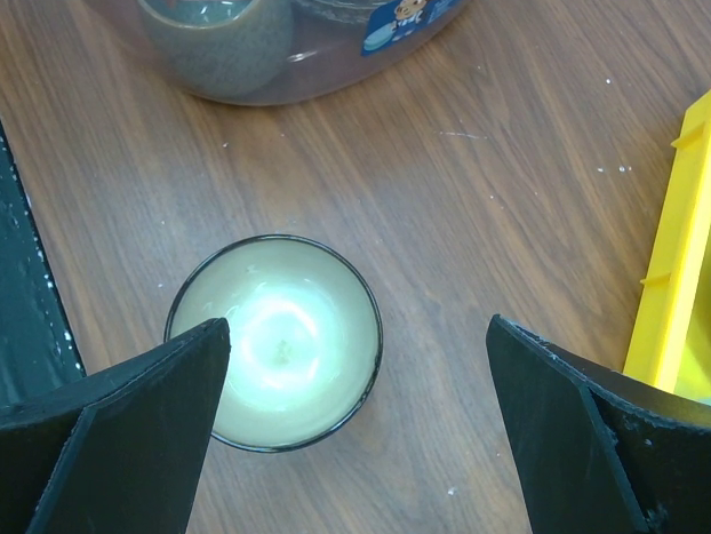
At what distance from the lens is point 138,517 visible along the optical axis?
89 mm

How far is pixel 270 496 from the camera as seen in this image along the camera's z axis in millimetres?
310

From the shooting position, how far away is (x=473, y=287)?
1.139ft

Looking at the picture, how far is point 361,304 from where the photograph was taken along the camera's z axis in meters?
0.290

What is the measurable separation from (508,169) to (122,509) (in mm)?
355

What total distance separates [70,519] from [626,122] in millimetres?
450

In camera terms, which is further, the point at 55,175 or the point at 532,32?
the point at 532,32

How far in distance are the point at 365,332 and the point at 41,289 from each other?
0.798ft

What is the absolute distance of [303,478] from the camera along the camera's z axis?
31.4 centimetres

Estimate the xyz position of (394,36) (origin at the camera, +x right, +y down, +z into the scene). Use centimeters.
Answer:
(2.8, -16.6, 32.3)

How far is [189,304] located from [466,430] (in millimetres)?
213

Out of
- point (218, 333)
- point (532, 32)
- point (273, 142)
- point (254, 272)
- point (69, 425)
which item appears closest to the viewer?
point (69, 425)

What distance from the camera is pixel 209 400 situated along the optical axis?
0.129m

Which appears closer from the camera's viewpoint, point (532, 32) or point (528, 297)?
point (528, 297)

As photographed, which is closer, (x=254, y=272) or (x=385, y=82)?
(x=254, y=272)

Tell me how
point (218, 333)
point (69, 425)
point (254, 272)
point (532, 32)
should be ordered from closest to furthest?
1. point (69, 425)
2. point (218, 333)
3. point (254, 272)
4. point (532, 32)

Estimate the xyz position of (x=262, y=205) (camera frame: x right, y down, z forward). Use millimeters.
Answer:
(-73, -48, 355)

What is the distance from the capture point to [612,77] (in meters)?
0.392

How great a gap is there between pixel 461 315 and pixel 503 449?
10.2 cm

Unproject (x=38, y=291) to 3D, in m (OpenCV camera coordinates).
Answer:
(-0.235, 0.018, 0.332)

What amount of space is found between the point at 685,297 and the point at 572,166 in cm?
13.9

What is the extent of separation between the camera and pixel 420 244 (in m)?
0.353

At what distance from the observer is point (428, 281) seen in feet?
1.138
